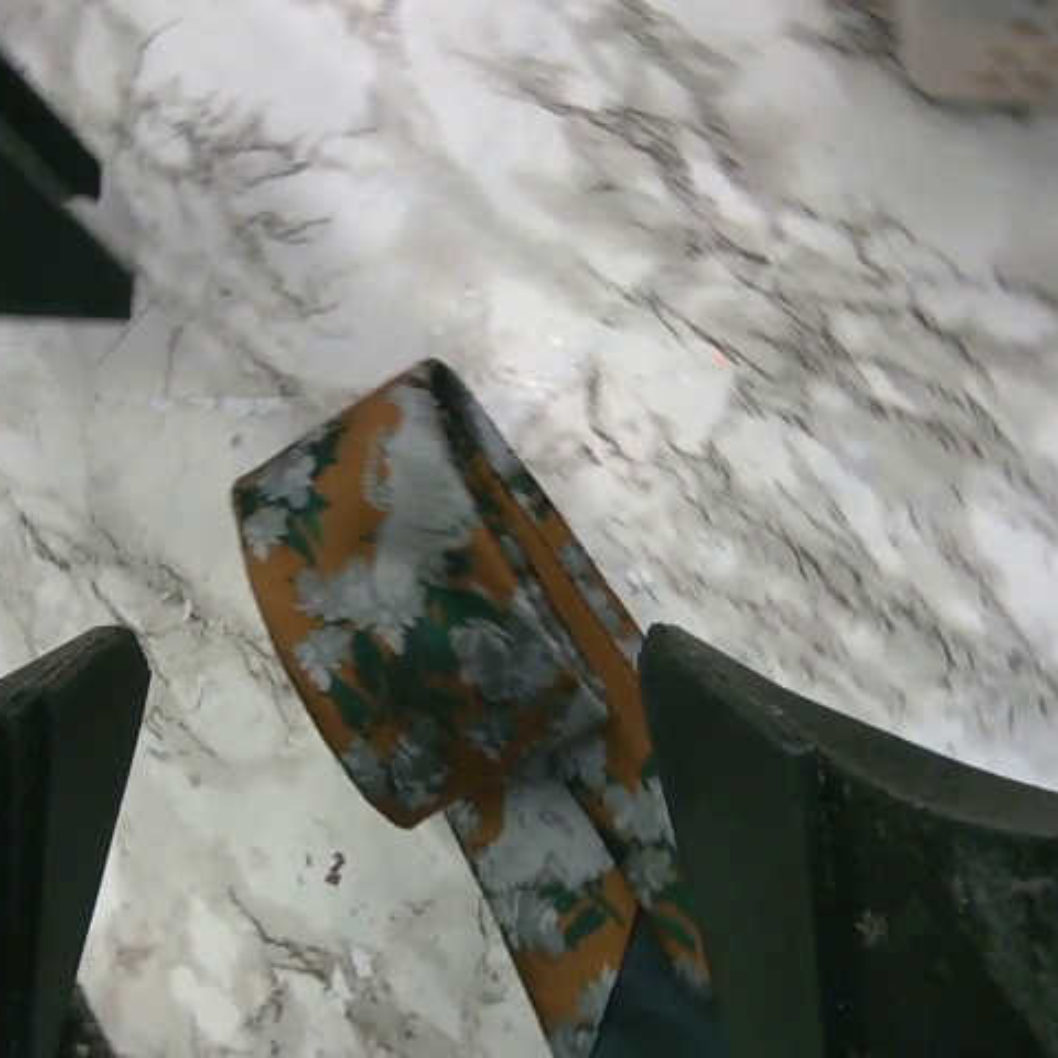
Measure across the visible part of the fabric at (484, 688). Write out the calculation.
Actual span ≈ 16.6 cm
Edge pixels: (311, 434), (688, 988)
Span in the image = sqrt((688 - 311)^2 + (988 - 434)^2) = 670 px
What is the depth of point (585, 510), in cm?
25.0
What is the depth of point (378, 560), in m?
0.204
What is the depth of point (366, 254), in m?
0.286
